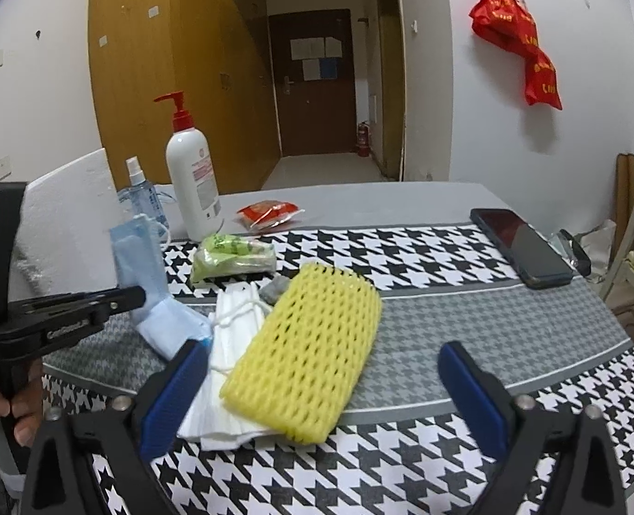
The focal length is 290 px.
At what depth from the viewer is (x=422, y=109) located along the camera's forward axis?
140.9cm

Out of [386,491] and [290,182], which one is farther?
[290,182]

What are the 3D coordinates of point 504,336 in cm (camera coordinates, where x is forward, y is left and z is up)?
(18.9, -15.3, -6.4)

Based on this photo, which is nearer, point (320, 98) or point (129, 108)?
point (129, 108)

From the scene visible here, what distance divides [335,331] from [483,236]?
264 millimetres

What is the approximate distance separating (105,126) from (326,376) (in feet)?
5.890

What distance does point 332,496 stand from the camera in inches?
4.45

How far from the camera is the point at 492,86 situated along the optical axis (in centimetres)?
92.1

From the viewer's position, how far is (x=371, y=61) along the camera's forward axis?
8.651 feet

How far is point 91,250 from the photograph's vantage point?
0.247 meters

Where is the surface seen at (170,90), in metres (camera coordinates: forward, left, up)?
(1.089, 0.731, 0.829)

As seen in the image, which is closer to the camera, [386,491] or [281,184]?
[386,491]

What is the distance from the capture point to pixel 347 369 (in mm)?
146

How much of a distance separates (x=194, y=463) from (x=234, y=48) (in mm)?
2544

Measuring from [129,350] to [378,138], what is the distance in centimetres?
310.9

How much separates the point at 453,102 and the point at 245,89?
187.9cm

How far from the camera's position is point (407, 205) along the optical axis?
0.403m

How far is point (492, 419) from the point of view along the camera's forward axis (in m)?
0.061

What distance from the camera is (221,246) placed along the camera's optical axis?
265mm

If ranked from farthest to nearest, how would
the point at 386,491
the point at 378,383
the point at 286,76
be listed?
the point at 286,76, the point at 378,383, the point at 386,491

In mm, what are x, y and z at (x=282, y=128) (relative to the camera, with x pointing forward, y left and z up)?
(3558, 473, 1753)

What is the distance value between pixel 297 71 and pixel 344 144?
3.988 feet

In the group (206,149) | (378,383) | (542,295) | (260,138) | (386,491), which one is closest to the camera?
(386,491)
